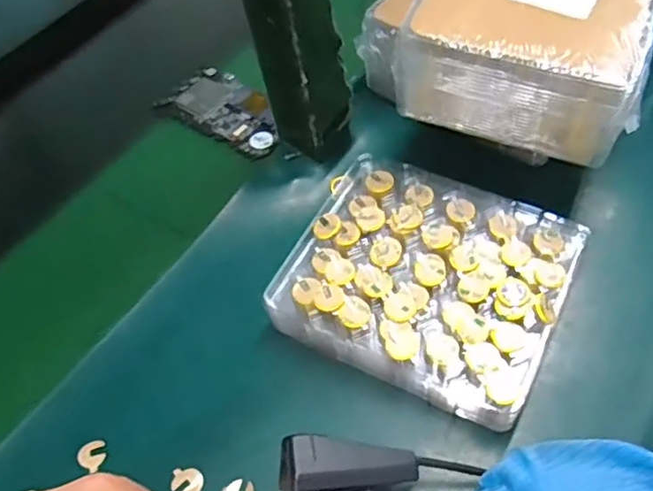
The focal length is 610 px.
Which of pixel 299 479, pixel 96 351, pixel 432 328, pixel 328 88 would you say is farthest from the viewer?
pixel 328 88

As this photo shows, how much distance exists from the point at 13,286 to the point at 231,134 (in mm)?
212

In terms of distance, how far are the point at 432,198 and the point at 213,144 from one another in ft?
0.713

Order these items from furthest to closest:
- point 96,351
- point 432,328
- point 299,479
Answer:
point 96,351 > point 432,328 > point 299,479

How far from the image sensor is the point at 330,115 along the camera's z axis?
18.53 inches

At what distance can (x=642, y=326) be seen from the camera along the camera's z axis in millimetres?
400

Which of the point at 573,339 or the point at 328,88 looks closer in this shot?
the point at 573,339

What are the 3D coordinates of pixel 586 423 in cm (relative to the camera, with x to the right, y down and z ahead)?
(16.1, 11.0, 36.1)

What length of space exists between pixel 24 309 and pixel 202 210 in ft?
0.481

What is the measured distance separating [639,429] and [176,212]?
37.1cm

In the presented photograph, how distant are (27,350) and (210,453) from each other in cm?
16.8

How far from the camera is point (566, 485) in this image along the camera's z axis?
0.984ft

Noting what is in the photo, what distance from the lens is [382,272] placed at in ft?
1.289

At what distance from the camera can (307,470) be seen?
300 mm

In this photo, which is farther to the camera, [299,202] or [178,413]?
[299,202]

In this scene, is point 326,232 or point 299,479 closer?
point 299,479

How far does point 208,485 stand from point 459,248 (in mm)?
217

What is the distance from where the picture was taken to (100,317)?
46.4 centimetres

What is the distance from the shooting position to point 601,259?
0.440 m

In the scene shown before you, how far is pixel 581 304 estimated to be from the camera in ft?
1.358

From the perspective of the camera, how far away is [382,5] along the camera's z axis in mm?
486

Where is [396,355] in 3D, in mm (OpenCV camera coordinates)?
(42, 65, 358)

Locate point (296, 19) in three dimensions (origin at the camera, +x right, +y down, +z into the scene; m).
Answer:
(-0.018, -0.142, 0.398)
